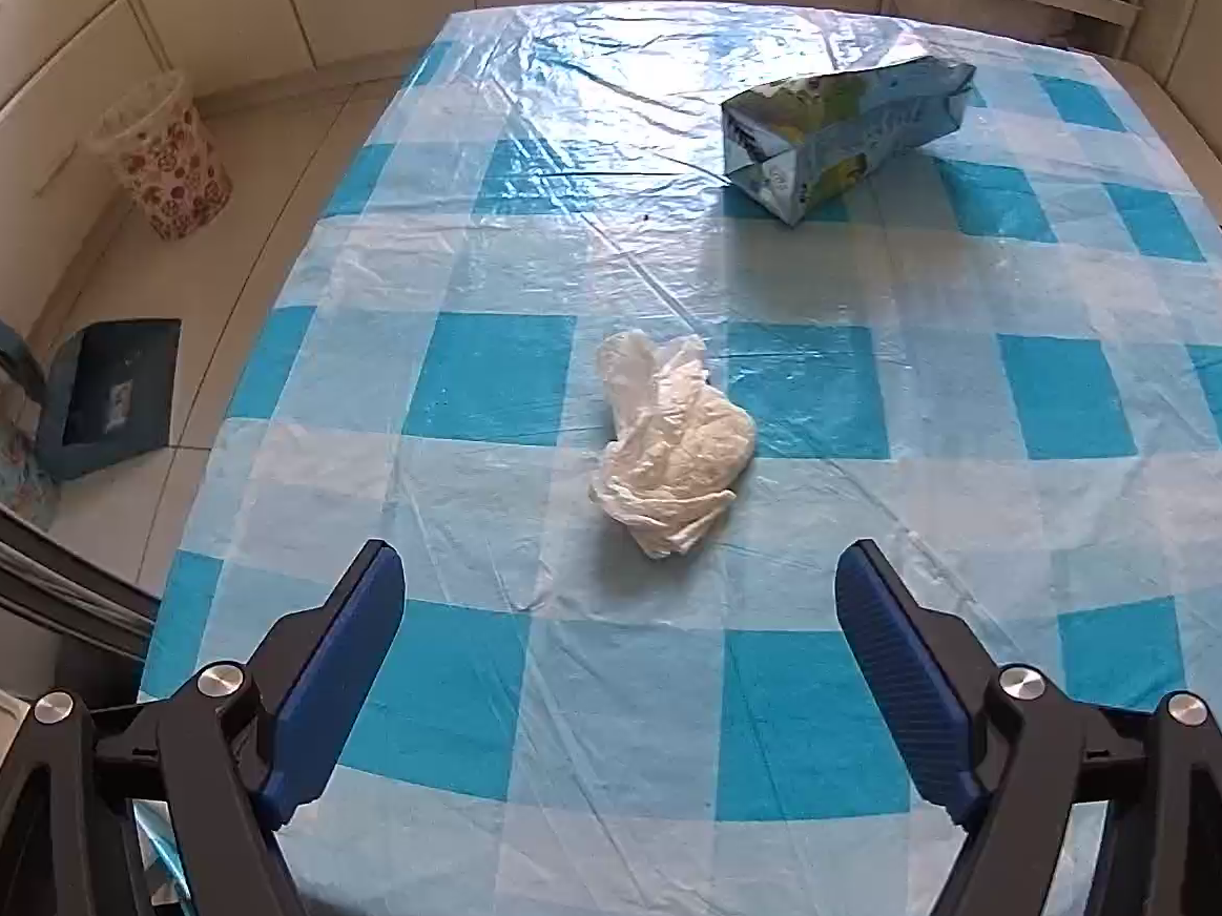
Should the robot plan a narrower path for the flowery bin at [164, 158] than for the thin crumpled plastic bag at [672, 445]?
No.
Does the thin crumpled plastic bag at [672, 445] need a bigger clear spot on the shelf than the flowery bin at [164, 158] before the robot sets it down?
No.
